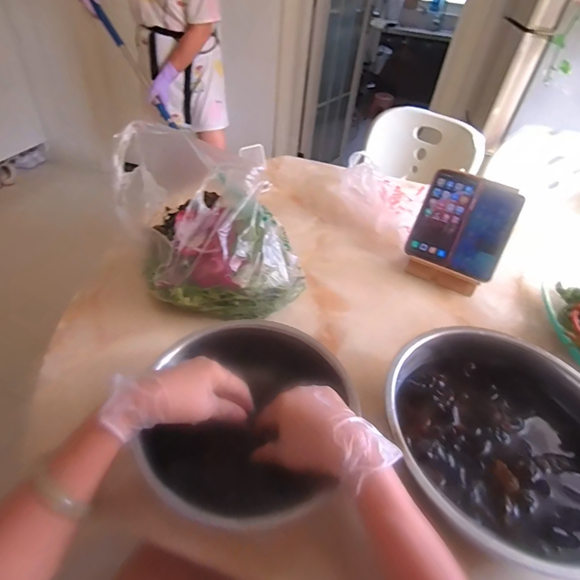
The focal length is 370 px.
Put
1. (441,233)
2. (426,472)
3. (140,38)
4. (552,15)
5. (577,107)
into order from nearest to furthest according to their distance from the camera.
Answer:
(426,472) < (441,233) < (552,15) < (577,107) < (140,38)

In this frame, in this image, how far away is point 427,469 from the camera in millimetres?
387

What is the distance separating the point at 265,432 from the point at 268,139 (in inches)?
74.68

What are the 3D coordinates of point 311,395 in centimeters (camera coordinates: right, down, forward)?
(2.1, 10.2, 35.5)

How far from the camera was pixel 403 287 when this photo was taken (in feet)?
2.21

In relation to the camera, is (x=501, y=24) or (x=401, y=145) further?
(x=501, y=24)

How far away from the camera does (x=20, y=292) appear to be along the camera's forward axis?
2017 millimetres

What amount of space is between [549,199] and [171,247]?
1.28m

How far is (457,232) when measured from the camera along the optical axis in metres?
0.66

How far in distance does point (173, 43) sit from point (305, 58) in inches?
31.91

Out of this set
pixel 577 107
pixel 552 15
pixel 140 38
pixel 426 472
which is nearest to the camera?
pixel 426 472

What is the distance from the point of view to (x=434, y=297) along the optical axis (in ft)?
2.14

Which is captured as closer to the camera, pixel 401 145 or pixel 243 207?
pixel 243 207

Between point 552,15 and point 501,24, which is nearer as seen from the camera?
point 552,15

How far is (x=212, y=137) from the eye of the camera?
173.6cm

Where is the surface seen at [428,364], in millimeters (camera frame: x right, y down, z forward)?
(181, 97, 482)

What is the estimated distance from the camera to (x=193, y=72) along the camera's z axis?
1592mm

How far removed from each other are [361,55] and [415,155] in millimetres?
1623

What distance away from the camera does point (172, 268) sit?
53.2 centimetres

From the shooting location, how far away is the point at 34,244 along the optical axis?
2.11m

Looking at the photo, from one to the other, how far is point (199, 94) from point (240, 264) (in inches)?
56.66

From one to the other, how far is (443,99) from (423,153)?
0.78 m

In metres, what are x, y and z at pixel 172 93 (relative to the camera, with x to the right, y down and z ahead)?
(-0.499, -0.837, 1.571)
